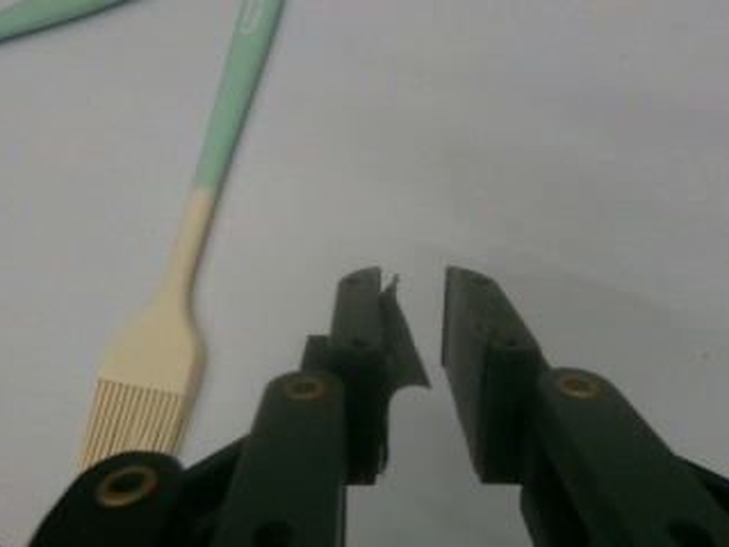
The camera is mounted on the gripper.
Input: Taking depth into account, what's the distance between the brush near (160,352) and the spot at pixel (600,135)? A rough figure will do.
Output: Around 16 centimeters, point to point.
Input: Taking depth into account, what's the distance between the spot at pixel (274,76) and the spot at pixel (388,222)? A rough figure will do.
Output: Around 8 centimeters, point to point.
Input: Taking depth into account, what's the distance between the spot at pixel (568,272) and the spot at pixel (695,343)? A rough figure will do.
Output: Around 4 centimeters, point to point.
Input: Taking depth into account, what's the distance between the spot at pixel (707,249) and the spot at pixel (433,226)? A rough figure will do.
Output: Around 8 centimeters, point to point.
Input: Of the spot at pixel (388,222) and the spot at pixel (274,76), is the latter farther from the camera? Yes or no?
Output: Yes
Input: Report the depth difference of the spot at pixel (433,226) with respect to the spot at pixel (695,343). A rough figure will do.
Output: 3 centimeters farther.
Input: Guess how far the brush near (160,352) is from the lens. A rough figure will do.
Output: That's 16 centimeters.
